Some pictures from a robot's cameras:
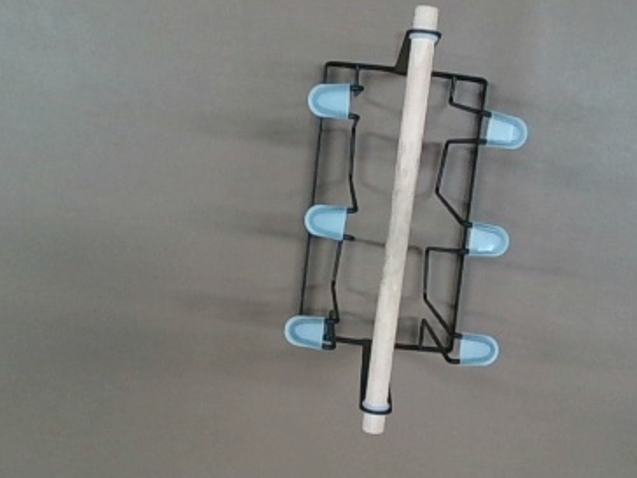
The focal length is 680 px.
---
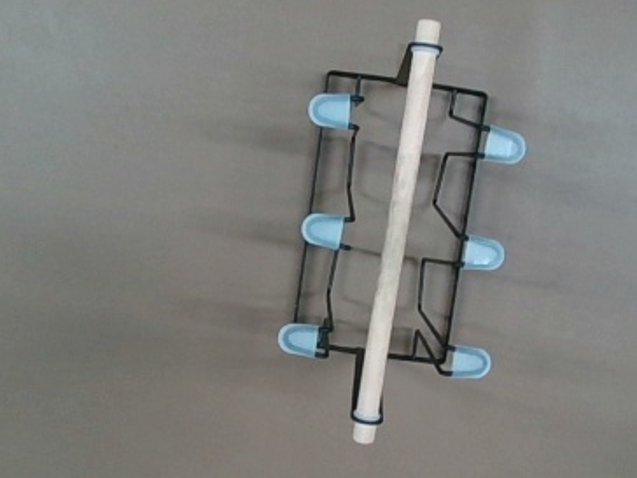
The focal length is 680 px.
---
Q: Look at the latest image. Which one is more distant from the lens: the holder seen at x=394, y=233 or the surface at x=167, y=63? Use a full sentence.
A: Ranking the holder seen at x=394, y=233 and the surface at x=167, y=63 by depth, the farther comes out as the surface at x=167, y=63.
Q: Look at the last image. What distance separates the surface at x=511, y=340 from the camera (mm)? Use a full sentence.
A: The surface at x=511, y=340 sits 568 mm from the camera.
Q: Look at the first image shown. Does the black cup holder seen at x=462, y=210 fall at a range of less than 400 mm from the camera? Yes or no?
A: No.
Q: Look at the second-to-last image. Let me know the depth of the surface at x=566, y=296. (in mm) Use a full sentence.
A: The picture puts the surface at x=566, y=296 at a depth of 561 mm.
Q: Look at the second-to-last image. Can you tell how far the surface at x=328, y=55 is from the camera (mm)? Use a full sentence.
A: Along the camera's viewing axis, the surface at x=328, y=55 is 554 mm out.
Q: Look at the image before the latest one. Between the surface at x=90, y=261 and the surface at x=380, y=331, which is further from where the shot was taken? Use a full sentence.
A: When the surface at x=380, y=331 and the surface at x=90, y=261 are compared by camera distance, the farther is the surface at x=90, y=261.
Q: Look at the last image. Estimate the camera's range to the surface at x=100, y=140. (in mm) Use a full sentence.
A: The surface at x=100, y=140 appears at a camera distance of 575 mm.
